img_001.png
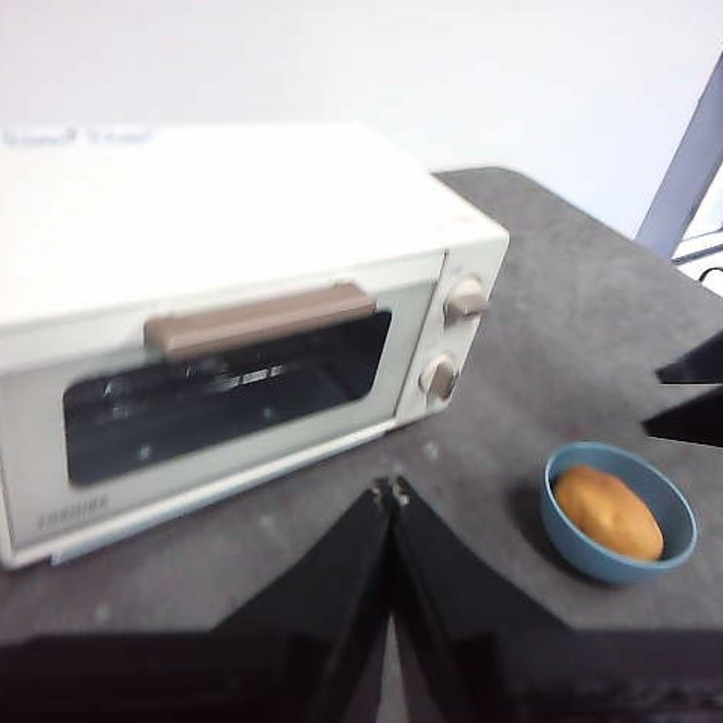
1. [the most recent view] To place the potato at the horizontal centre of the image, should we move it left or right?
Left
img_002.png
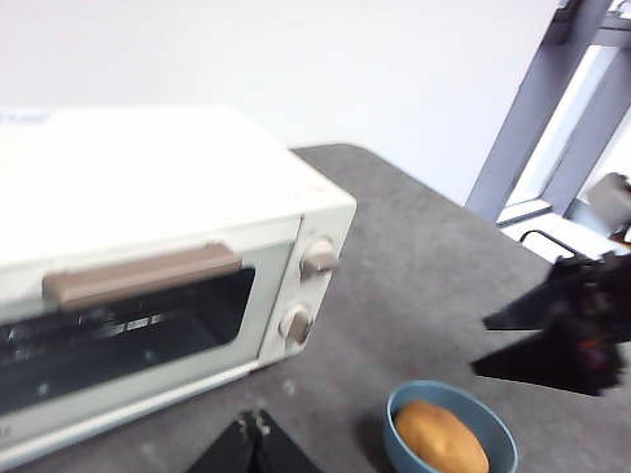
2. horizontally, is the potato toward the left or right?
Right
